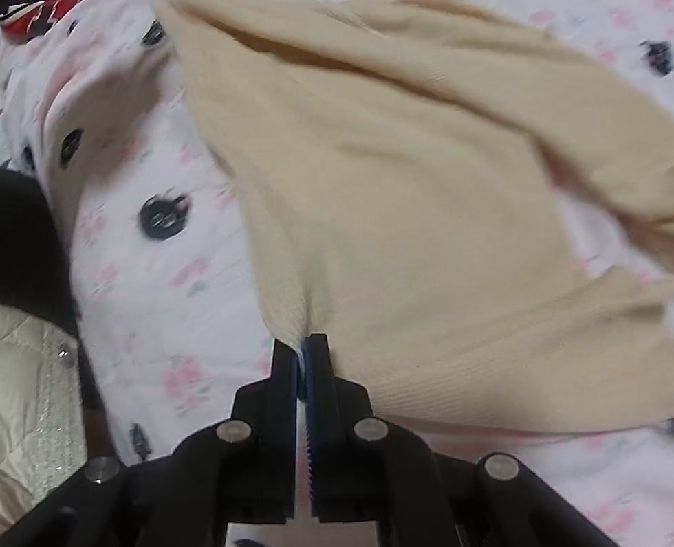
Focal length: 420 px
Prompt: Can you measure the surface at (446, 81) to the surface at (106, 46) (mm)?
Response: approximately 287 millimetres

Prompt: Tell me by how much the surface at (452, 137) is farther from the camera than the surface at (397, 440). Measure in mm.
Response: approximately 120 millimetres

Prompt: what is distance of the surface at (108, 170) to the camera
Measure in mm.
Response: approximately 238 millimetres

Prompt: How far away does the surface at (126, 188) sit from the point where this was shot (mm)?
Response: approximately 228 millimetres

Prompt: I'm checking: the surface at (319, 68) further than 300 millimetres from the camera? True or false?
Response: false

